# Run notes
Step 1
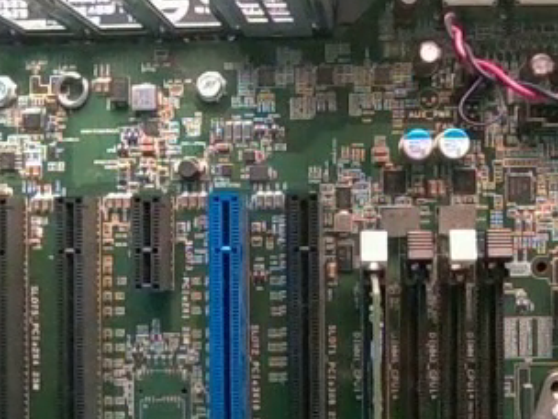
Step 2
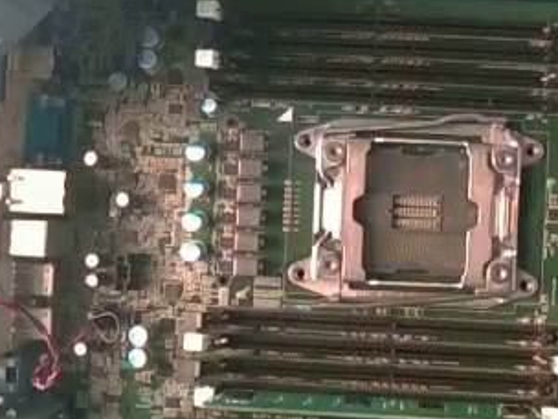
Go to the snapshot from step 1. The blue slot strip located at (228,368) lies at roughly 19 cm from the camera.
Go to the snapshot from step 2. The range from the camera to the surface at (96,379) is 32 cm.
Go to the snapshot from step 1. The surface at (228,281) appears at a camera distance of 20 cm.
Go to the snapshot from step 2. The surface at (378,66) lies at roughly 30 cm from the camera.
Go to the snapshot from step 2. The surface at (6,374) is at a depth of 30 cm.
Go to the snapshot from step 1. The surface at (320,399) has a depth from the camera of 19 cm.
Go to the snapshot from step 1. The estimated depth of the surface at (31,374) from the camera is 21 cm.
